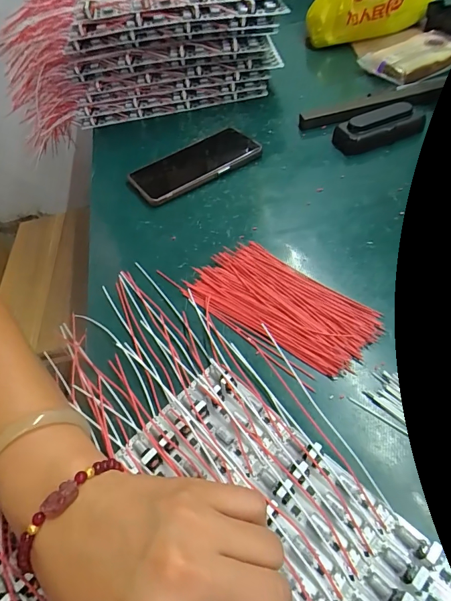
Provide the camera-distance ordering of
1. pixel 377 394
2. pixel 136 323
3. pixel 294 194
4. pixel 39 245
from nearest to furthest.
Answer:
pixel 377 394, pixel 136 323, pixel 294 194, pixel 39 245

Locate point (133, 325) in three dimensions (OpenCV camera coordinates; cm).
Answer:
(-8.1, 2.2, 32.7)

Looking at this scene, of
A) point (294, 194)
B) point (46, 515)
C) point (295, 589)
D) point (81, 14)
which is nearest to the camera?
point (46, 515)

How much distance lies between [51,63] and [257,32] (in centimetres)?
29.5

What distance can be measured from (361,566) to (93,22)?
2.025 feet

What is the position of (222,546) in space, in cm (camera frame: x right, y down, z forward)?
(-0.2, 10.8, 16.7)

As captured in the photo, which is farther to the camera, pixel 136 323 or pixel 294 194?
pixel 294 194

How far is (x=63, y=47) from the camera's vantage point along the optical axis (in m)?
0.492

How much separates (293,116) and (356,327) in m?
0.360

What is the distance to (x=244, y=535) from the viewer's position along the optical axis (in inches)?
6.89

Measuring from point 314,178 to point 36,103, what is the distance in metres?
0.464

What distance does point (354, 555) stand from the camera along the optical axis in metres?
0.217

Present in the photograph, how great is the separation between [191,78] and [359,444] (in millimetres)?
532

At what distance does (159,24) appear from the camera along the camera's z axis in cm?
47.8

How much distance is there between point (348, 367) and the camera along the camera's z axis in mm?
289

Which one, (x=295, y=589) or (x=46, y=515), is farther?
(x=295, y=589)

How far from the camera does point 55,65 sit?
52.1 centimetres

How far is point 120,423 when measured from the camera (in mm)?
271

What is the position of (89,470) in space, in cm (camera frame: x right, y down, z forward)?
(-7.3, 9.1, 20.0)

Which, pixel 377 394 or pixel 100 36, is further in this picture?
pixel 100 36

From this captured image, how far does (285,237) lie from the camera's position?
0.379m

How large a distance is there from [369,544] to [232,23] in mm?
581

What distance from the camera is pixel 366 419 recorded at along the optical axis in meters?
0.265
